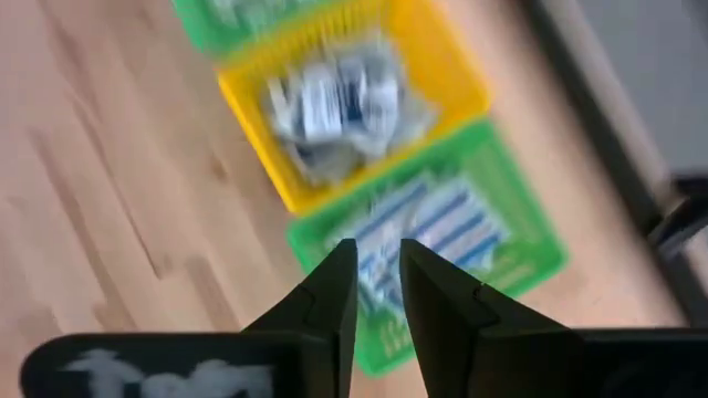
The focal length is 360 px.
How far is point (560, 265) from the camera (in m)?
0.23
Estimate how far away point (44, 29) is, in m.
0.30
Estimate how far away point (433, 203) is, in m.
0.27
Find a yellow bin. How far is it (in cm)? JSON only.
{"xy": [444, 76], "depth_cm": 26.3}
